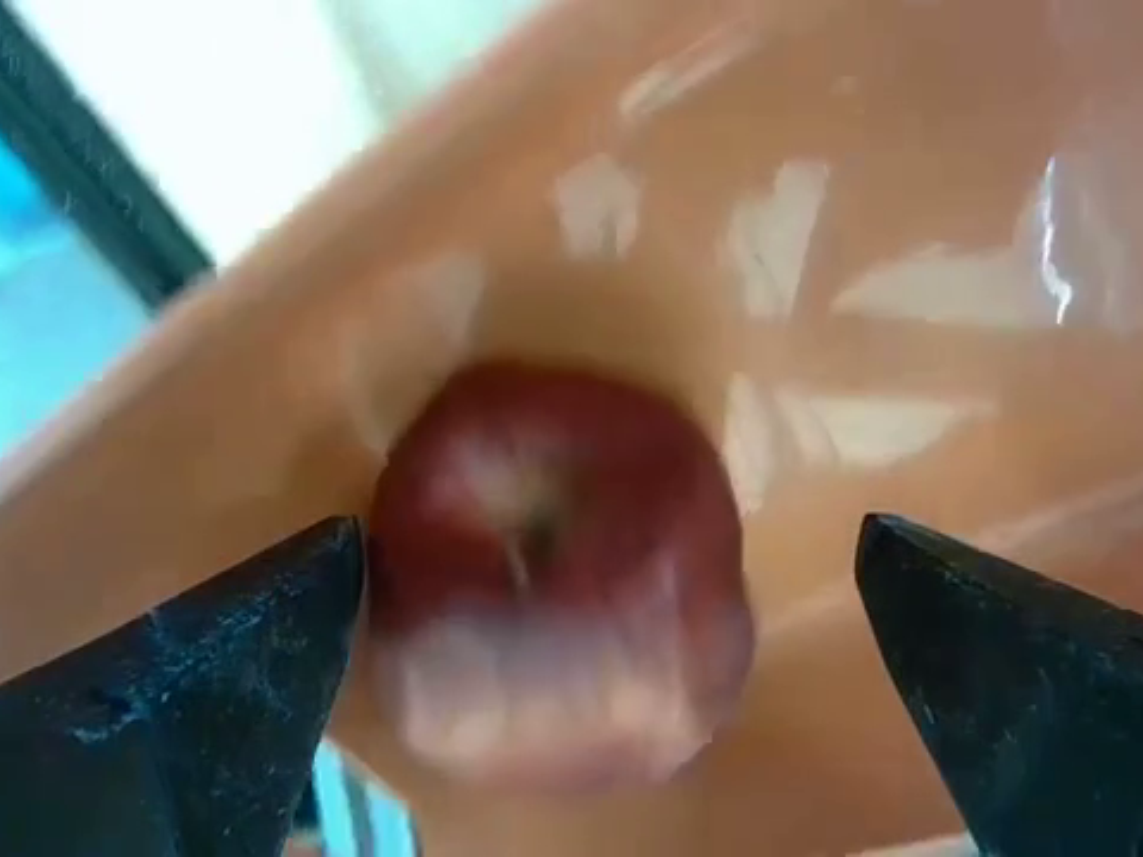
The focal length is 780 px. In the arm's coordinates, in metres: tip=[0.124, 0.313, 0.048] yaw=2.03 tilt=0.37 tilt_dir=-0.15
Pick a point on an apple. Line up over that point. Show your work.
Apple: pixel (563, 627)
Where the gripper would land: (632, 563)
Offset right in the picture ≈ -0.008 m
Offset up in the picture ≈ -0.007 m
Picture right, in the arm's axes = (cos(yaw), sin(yaw)) = (cos(2.03), sin(2.03)) = (-0.443, 0.896)
Picture up, in the arm's axes = (-sin(yaw), cos(yaw)) = (-0.896, -0.443)
Move = offset right * picture right + offset up * picture up = -0.008 * (-0.443, 0.896) + (-0.007) * (-0.896, -0.443) = (0.010, -0.004) m
New position = tip + move = (0.124, 0.313) + (0.010, -0.004) = (0.134, 0.309) m
Distance to move = sqrt(0.010^2 + (-0.004)^2) = 0.011 m
Lined up before moving (within 0.02 m)? 0.011 < 0.02, so yes
